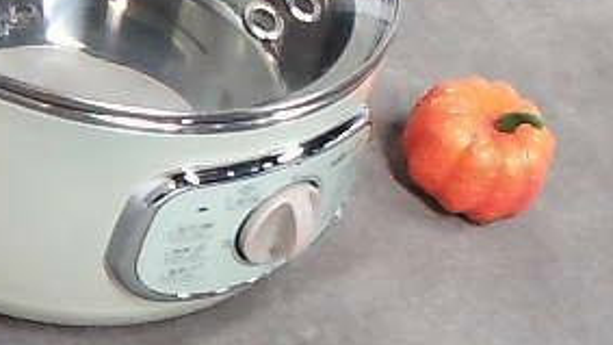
Checking: how far is the pumpkin @ column 477, row 148 from my camera right now? Reply in plain English.
I'd say 515 mm.

How wide do my fingers need to spread to hold the pumpkin @ column 477, row 148? Reply in plain English.
About 82 mm.

depth from camera for the pot @ column 18, row 148
Reply in plain English.
I'd say 324 mm.

Can you measure the pumpkin @ column 477, row 148 to the pot @ column 18, row 148? Reply in plain English.
They're about 261 mm apart.

